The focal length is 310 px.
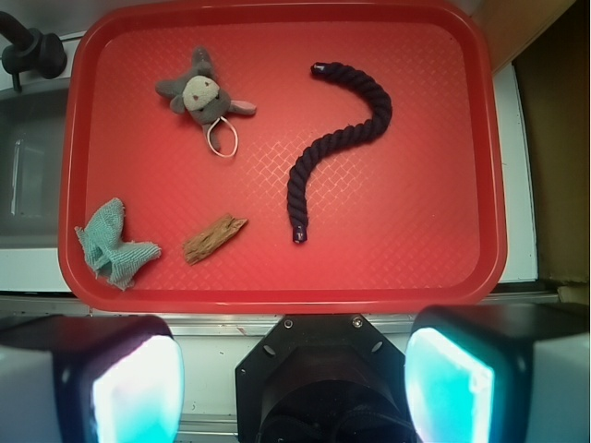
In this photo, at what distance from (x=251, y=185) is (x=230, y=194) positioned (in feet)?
0.071

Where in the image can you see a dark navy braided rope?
(342, 137)

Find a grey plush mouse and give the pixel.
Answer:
[199, 93]

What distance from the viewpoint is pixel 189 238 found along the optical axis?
0.283m

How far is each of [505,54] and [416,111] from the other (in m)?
0.097

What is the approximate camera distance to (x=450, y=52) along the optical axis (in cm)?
29.5

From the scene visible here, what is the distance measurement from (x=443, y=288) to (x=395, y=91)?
0.194 meters

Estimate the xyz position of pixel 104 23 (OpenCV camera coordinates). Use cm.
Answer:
(-18.0, -20.8, 29.0)

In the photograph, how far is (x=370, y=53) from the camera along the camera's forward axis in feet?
0.967

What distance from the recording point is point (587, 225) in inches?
9.02

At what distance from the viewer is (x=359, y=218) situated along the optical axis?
284 mm

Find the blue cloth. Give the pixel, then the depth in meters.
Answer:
[113,245], 0.269 meters

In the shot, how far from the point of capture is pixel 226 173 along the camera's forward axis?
288 mm

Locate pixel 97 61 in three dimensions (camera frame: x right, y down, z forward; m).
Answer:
(-0.189, -0.170, 0.297)

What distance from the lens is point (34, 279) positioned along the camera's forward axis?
0.286 meters

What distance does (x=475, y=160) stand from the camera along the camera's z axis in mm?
286

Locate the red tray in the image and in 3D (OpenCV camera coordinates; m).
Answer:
(276, 282), at (-0.004, 0.052, 0.281)

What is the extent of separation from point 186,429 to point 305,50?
0.382 m
